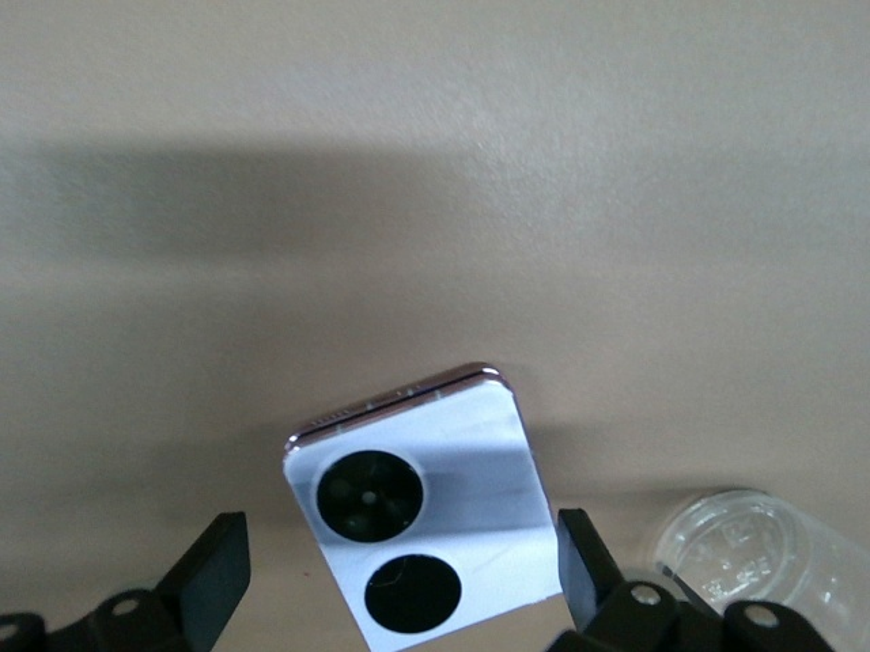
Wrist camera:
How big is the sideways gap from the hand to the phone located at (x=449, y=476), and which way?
Right by 1.4 cm.

